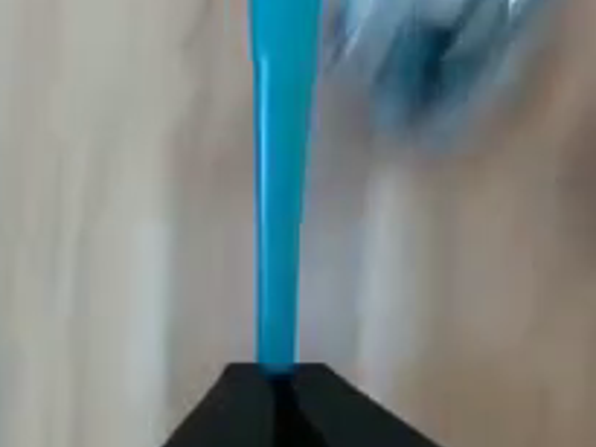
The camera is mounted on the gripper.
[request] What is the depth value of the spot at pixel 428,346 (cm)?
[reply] 15.7 centimeters
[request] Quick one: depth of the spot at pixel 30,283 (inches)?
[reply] 6.8 inches
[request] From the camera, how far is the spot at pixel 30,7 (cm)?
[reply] 17.8 centimeters
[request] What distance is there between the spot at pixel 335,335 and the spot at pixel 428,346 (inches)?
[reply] 0.6 inches
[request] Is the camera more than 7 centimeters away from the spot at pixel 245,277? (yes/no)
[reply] yes
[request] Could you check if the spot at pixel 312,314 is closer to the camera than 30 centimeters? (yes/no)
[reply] yes
